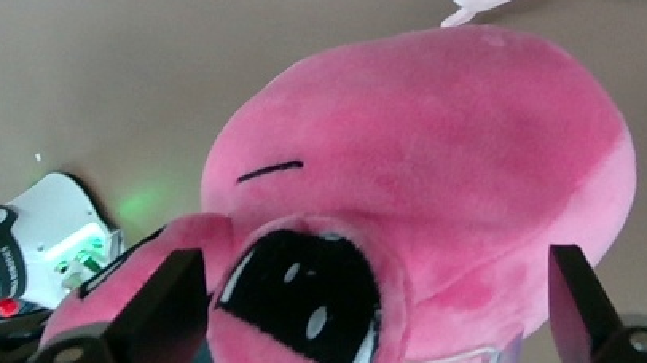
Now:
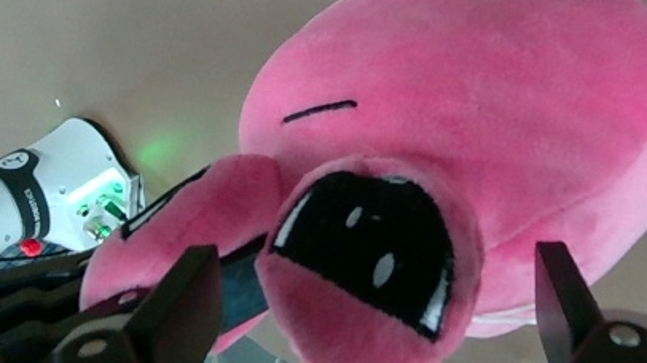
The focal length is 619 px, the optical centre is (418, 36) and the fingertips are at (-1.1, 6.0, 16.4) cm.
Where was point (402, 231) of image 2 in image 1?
[335, 285]
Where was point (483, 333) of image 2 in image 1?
out of view
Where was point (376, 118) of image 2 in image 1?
[320, 178]
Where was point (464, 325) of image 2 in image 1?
out of view
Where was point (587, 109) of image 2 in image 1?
[514, 165]
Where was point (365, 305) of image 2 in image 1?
[298, 356]
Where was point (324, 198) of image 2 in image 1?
[265, 255]
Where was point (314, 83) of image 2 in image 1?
[266, 145]
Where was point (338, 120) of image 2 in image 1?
[286, 179]
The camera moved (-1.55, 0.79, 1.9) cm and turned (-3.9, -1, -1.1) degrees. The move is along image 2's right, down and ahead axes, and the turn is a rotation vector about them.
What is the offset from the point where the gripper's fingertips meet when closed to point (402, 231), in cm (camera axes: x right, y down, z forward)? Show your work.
Same point in image 1: (335, 285)
Lens distortion: small
Without the rotation = (335, 285) rotated by (3.9, 1, 1.1) degrees = (344, 235)
Parallax in x = 344 − 402 = -58 px
Pixels from centre = 344 − 418 = -74 px
Depth = (focal length × move right − pixels from centre × move ahead) / parallax = (619 × (-1.55) − (-74) × 1.9) / (-58) = (-959.45 − (-140.6)) / (-58) = -818.85 / (-58) = 14.1 cm
Right of the camera = (x − centre x) × depth / focal length = (402 − 418) × 14.1 / 619 = -0.4 cm
Down from the camera = (y − centre y) × depth / focal length = (231 − 36) × 14.1 / 619 = 4.4 cm
From the fingertips = (right, down, depth) − fingertips = (-0.4, 4.4, 14.1) − (-1.1, 6.0, 16.4) = (0.7, -1.6, -2.3) cm
Between the fingers? maybe
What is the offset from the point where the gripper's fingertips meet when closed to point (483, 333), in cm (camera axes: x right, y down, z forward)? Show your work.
Same point in image 1: out of view, so can't triangulate
Depth by eye ≈ 19.7 cm
Right of the camera ≈ 2.1 cm
Down from the camera ≈ 9.6 cm
From the fingertips = (right, down, depth) − fingertips = (2.1, 9.6, 19.7) − (-1.1, 6.0, 16.4) = (3.2, 3.6, 3.3) cm
Between the fingers? no
